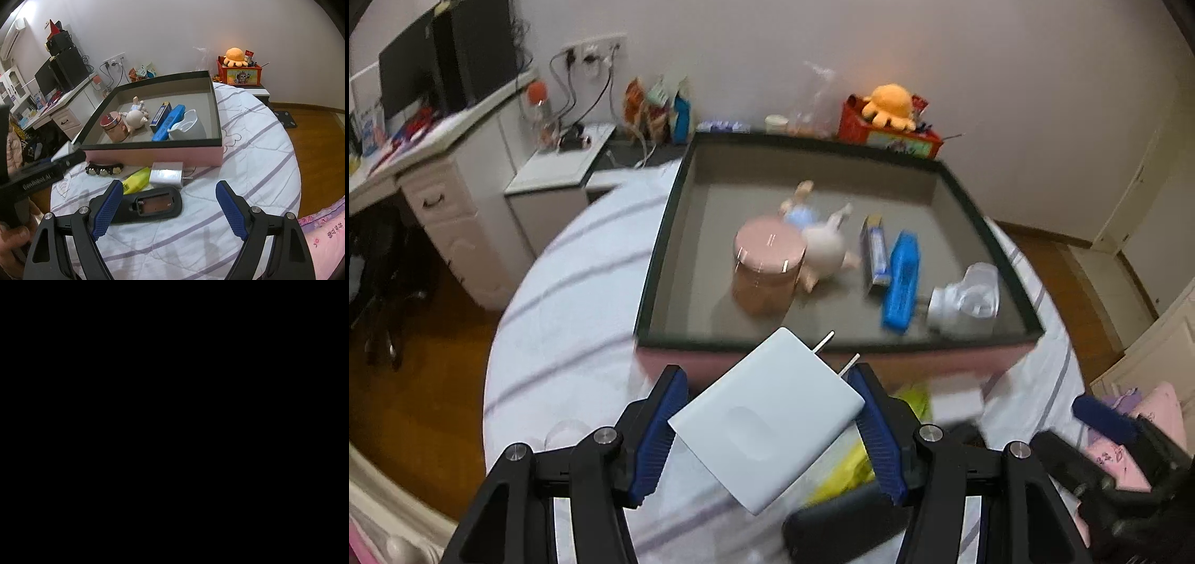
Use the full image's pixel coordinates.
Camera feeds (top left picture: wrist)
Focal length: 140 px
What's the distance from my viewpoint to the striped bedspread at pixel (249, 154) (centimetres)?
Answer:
About 19.5 centimetres.
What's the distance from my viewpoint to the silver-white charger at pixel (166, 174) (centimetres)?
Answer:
About 19.0 centimetres.
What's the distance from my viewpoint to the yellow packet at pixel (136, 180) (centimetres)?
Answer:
About 19.9 centimetres.
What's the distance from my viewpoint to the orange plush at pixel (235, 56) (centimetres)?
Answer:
About 78.9 centimetres.
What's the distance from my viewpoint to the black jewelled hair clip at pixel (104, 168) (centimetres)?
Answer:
About 23.4 centimetres.
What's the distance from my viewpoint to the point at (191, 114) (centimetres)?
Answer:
About 21.7 centimetres.
